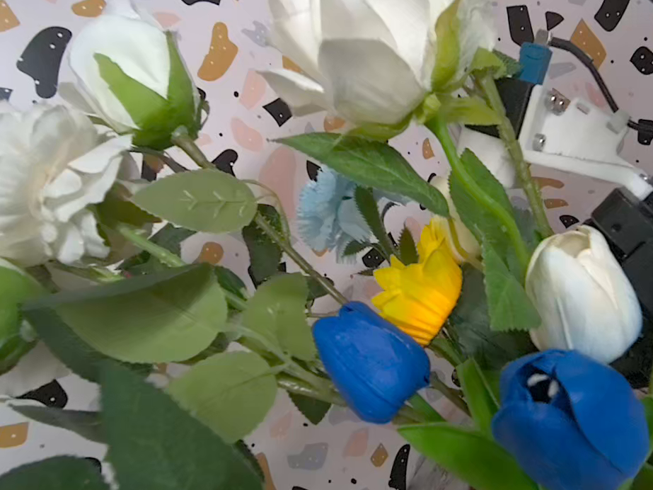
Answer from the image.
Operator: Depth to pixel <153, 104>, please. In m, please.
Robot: approximately 0.203 meters
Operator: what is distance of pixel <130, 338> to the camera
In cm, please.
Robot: approximately 18.4 centimeters
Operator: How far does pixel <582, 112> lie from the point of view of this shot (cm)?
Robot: approximately 18.6 centimeters
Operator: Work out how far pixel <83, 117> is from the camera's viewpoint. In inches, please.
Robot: approximately 8.1 inches
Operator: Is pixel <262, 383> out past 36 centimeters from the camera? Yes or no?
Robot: no
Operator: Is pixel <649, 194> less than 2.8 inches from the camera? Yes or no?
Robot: no
